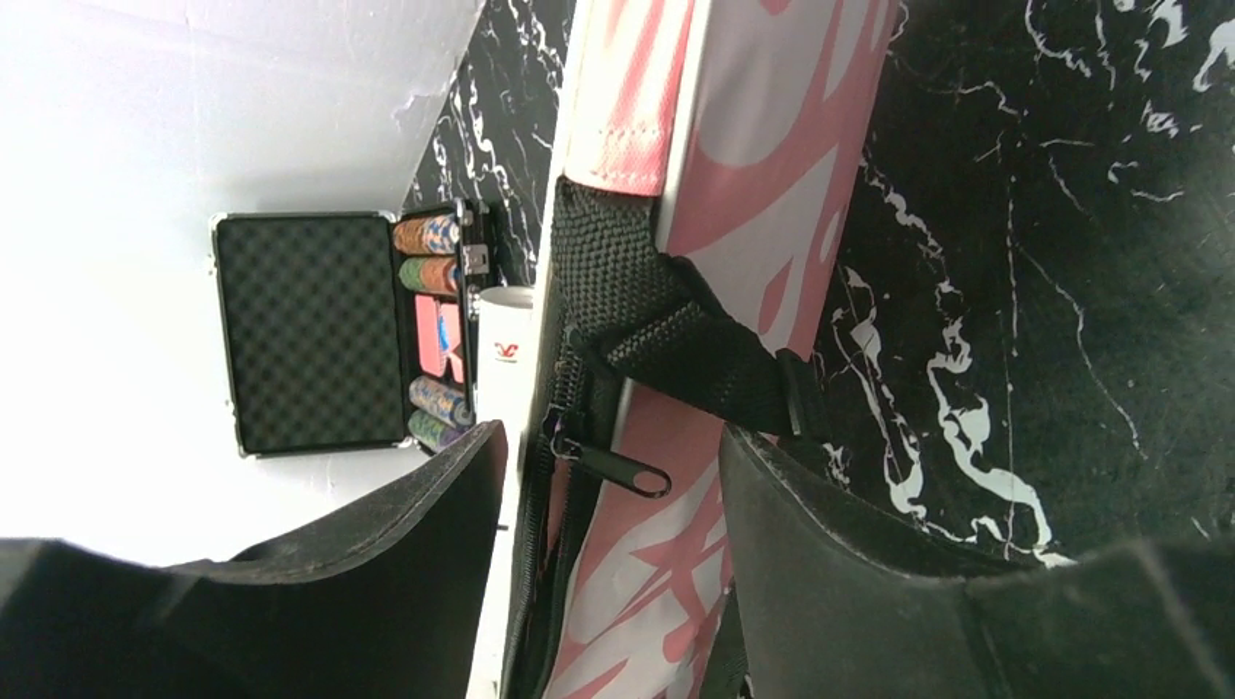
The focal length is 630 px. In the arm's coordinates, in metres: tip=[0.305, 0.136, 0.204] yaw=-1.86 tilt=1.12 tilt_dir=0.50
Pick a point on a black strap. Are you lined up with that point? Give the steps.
Black strap: at (654, 334)
Where the gripper would land if it went straight down: (1001, 361)
Offset right in the image ≈ 0.010 m (as if seen from straight overhead; perspective puts the point's pixel left of the landing spot)
Offset up in the image ≈ 0.027 m
Image right, in the arm's axes = (cos(yaw), sin(yaw)) = (cos(-1.86), sin(-1.86)) = (-0.285, -0.958)
Image up, in the arm's axes = (-sin(yaw), cos(yaw)) = (0.958, -0.285)
Move = offset right * image right + offset up * image up = 0.010 * (-0.285, -0.958) + 0.027 * (0.958, -0.285) = (0.023, -0.017) m
New position = tip + move = (0.305, 0.136) + (0.023, -0.017) = (0.328, 0.119) m
Length of the move = sqrt(0.023^2 + (-0.017)^2) = 0.029 m
Lined up (within 0.02 m)? 0.029 >= 0.02, so no
